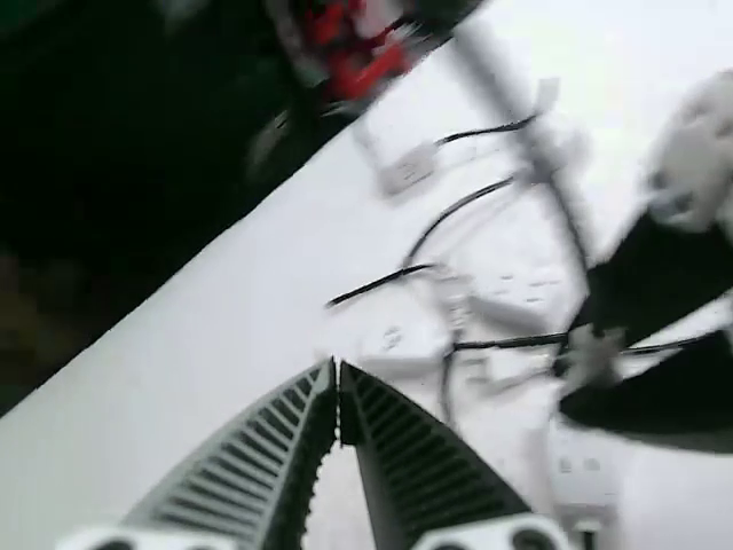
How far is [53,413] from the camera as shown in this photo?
1.404ft

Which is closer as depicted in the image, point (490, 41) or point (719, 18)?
point (719, 18)

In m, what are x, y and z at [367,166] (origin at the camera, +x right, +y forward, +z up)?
(0.010, 0.436, 0.085)

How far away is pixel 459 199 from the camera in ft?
1.214

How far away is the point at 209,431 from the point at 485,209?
23.8 centimetres

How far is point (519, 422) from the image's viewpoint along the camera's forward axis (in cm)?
26.5

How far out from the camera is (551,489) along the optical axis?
0.241 metres

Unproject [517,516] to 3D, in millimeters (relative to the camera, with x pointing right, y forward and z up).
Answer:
(24, 77, -37)

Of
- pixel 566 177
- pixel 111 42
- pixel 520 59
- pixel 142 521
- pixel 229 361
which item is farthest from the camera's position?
pixel 111 42

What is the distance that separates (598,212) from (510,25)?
239mm

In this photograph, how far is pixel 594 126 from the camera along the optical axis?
1.175 feet

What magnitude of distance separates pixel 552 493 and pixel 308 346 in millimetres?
174

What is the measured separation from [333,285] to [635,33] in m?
0.298

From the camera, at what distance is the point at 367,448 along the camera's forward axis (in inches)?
3.87

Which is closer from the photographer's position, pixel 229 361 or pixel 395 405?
pixel 395 405

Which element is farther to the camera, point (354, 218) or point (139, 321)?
point (139, 321)

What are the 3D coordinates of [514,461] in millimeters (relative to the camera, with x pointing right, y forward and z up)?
(78, 255, -94)

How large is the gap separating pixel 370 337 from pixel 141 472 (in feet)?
0.594

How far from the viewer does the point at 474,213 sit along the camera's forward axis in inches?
14.06

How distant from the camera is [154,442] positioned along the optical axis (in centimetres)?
36.3

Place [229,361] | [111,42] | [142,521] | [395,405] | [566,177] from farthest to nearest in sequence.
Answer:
[111,42] → [229,361] → [566,177] → [395,405] → [142,521]

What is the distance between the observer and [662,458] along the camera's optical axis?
231 millimetres

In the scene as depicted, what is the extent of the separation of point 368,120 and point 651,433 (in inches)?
15.79
